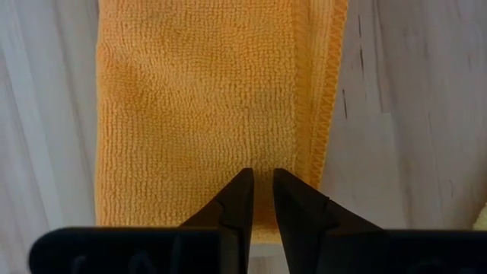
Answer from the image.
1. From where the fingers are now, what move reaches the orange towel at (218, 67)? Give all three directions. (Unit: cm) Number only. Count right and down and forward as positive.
(-2.2, -4.8, 1.5)
